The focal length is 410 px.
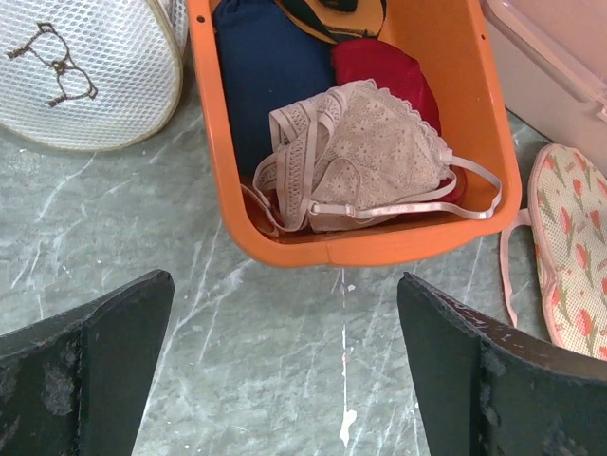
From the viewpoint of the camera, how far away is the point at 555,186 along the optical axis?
47.4cm

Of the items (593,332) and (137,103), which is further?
(593,332)

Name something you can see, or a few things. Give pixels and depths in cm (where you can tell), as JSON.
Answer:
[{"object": "beige lace bra", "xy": [374, 157]}, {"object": "orange bin", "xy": [393, 247], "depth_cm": 32.0}, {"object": "white mesh laundry bag", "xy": [61, 71]}]

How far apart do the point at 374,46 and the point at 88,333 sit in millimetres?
375

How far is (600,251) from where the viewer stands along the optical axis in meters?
0.485

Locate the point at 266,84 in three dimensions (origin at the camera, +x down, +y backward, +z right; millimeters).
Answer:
(-127, -361, -33)

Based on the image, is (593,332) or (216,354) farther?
(593,332)

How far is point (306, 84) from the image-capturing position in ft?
1.231

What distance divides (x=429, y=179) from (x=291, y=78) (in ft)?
0.510

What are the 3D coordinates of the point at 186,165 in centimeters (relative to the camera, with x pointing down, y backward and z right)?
(-5.8, -38.5, -11.0)

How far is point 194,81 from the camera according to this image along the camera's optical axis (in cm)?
39.8

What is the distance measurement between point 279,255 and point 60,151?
0.219 m

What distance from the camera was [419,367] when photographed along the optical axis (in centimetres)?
12.3

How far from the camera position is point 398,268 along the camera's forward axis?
0.447m

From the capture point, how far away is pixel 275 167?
1.198 feet

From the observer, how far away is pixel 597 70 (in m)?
0.424

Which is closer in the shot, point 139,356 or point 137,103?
point 139,356

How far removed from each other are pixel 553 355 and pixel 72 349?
0.096m
